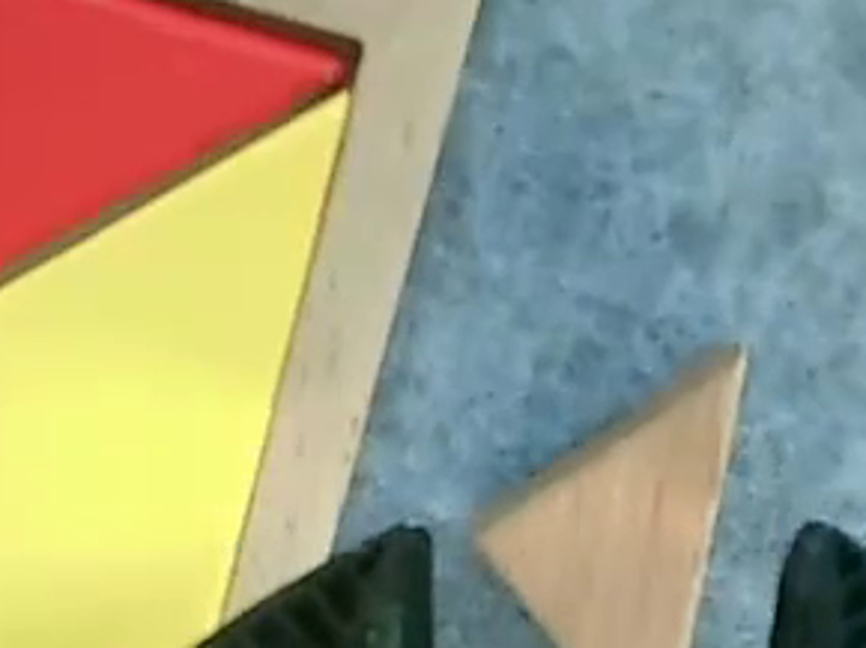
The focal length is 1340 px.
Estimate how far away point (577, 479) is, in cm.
13.9
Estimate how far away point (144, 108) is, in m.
0.130
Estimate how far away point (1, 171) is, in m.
0.132
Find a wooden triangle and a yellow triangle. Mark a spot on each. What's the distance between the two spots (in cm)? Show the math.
Wooden triangle: pixel (604, 544), depth: about 14.0 cm
Yellow triangle: pixel (46, 461), depth: about 13.9 cm
Offset in the image plane: about 5.8 cm
Depth offset = 14.0 - 13.9 = 0.1 cm
Distance = sqrt(offset in the image plane^2 + depth offset^2) = sqrt(5.8^2 + 0.1^2) = 5.8 cm
